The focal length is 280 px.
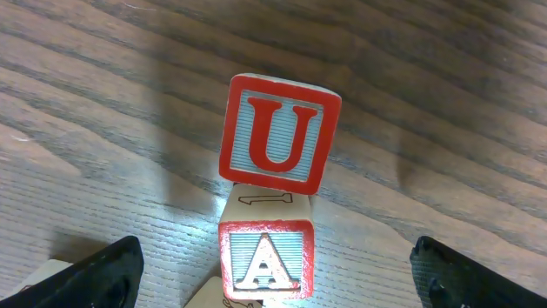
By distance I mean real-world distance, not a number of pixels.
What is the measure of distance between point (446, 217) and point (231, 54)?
0.11m

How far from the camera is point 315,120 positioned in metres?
0.08

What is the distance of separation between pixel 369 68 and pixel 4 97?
0.450 feet

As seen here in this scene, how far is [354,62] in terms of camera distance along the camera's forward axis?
101mm

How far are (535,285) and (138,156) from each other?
0.602ft

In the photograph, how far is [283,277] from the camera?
0.299ft

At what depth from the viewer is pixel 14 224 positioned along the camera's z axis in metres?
0.12

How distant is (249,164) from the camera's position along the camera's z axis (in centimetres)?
8.0

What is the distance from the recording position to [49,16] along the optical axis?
3.87 inches

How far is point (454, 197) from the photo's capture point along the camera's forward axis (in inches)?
4.55

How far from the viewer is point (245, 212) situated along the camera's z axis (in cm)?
9.0

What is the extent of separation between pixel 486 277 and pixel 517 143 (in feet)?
0.23

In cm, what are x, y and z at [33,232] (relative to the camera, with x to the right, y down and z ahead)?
(-10.6, 3.5, 12.3)

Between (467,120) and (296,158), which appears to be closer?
(296,158)

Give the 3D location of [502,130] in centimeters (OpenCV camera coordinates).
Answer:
(8.8, -0.9, 10.7)

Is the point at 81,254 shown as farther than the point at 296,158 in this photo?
Yes

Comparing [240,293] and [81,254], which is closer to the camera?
[240,293]

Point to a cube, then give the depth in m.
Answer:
(265, 259), 0.090 m
